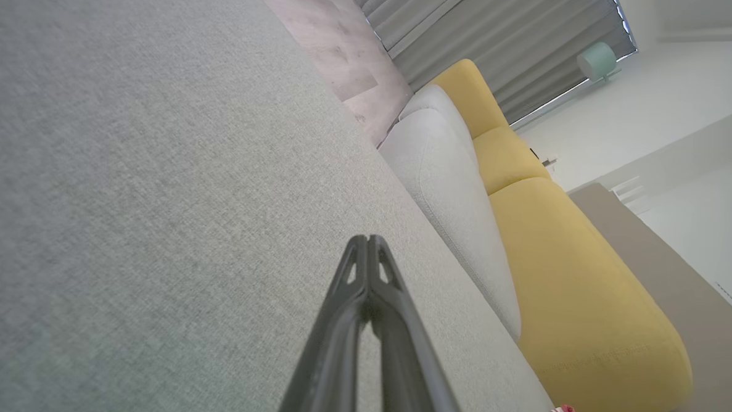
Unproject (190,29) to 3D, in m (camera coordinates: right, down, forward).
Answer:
(-0.127, -0.127, 0.217)

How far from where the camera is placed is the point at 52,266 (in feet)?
0.328

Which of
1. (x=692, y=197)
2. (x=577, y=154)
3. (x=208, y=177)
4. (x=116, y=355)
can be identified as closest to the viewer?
(x=116, y=355)

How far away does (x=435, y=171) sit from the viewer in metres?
0.784

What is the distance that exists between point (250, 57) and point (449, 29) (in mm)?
3596

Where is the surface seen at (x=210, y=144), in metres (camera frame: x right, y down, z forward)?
(-0.092, -0.037, 0.177)

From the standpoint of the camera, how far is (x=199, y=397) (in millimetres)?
116

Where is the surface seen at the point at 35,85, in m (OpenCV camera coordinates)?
(-0.139, -0.051, 0.120)

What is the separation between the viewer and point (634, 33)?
2888 millimetres

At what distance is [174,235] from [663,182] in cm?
234.3

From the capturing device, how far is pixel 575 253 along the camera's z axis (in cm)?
99.4

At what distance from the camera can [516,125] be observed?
3378mm

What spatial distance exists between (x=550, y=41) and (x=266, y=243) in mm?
3920

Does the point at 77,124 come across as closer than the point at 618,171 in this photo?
Yes

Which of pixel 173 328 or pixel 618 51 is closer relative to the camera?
pixel 173 328

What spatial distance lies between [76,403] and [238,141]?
0.151 meters

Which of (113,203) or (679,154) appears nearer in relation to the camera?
(113,203)

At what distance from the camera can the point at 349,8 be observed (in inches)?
111.97

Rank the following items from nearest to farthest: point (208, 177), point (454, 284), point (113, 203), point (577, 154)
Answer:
point (113, 203) → point (208, 177) → point (454, 284) → point (577, 154)

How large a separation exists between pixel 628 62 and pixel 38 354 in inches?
163.86

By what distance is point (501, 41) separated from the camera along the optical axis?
10.490ft

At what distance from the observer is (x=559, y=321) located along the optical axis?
81.7 cm

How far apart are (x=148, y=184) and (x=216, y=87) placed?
9.7 centimetres
